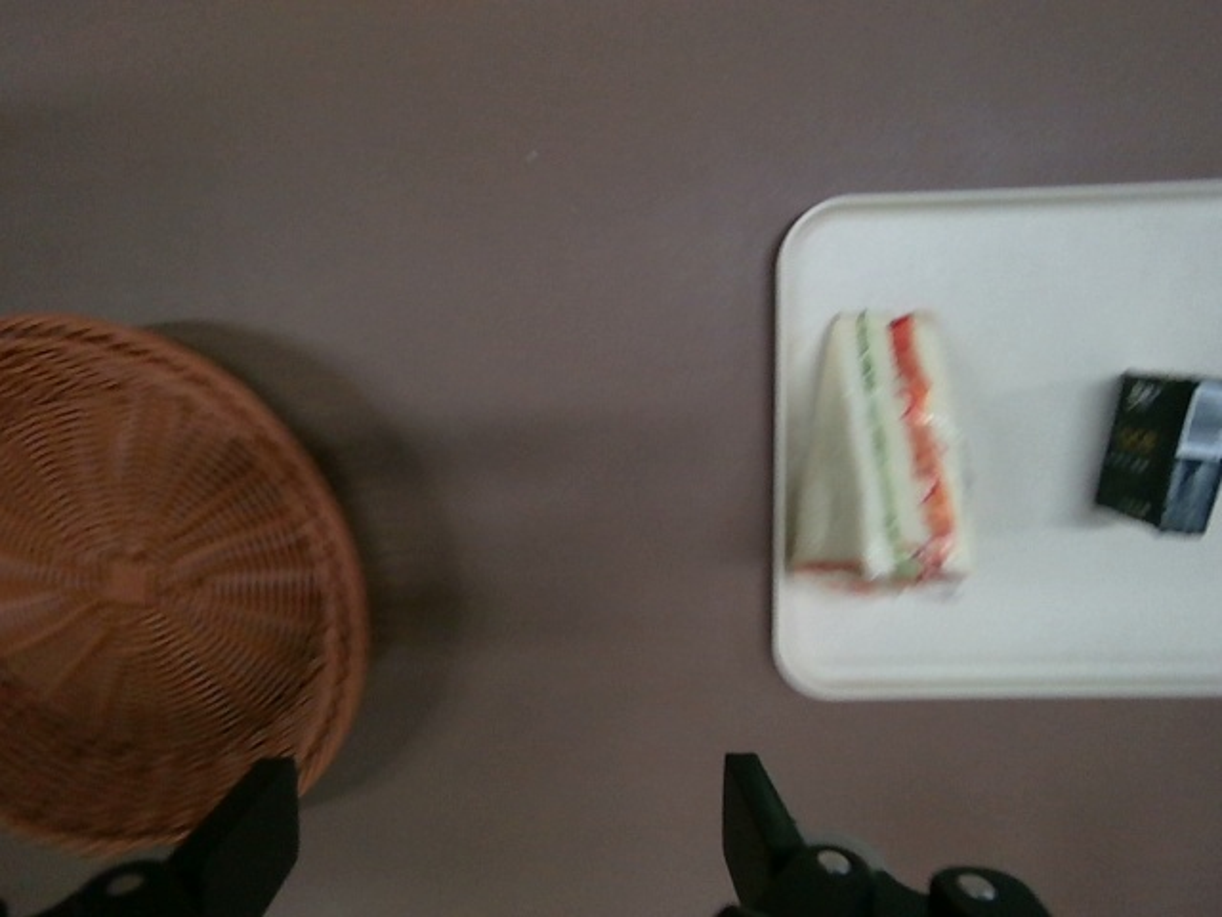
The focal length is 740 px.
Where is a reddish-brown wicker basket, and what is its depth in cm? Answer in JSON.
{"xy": [151, 574], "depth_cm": 41.5}
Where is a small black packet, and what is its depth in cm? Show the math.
Position in the image: (1161, 449)
Endpoints: (1149, 525), (1182, 378)
Size in pixels = sqrt((1182 - 1149)**2 + (525 - 378)**2) = 151 px
Real size ~ 7.0 cm
Distance from the camera = focal length * real size / size in pixels = 740 * 7.0 / 151 = 34.3 cm
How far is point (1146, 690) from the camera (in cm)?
41.0
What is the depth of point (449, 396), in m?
0.406
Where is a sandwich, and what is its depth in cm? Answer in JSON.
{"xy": [883, 449], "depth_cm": 33.8}
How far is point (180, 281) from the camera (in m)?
0.403
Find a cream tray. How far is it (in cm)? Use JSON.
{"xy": [1033, 251], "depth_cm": 37.9}
